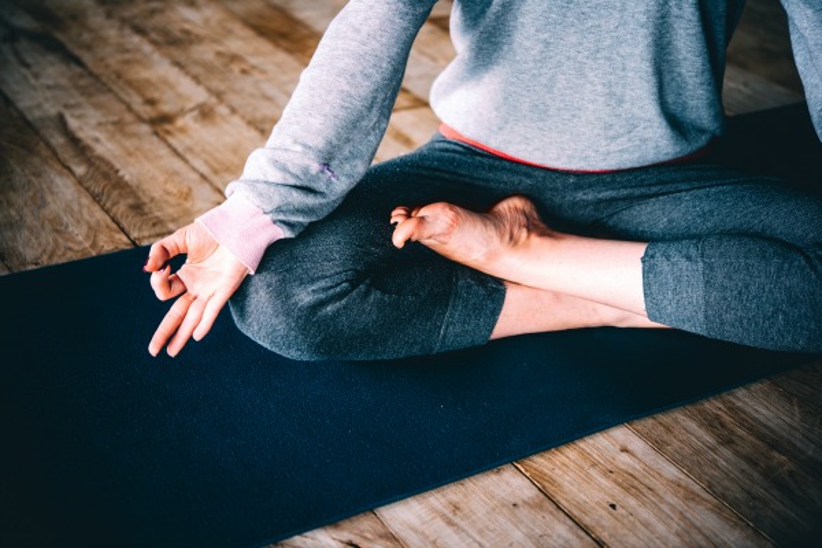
| the pink sleeve cuff located at (241, 229) depth (from camera) | 1.34 m. |
| d(the point at (382, 78), the pink sleeve cuff located at (241, 229)) | 0.26 m. |
| the point at (677, 17) distance from the point at (511, 391) | 0.56 m. |
| the point at (606, 413) distance from lens | 1.49 m. |
| camera-to-point at (677, 17) distance | 1.49 m. |
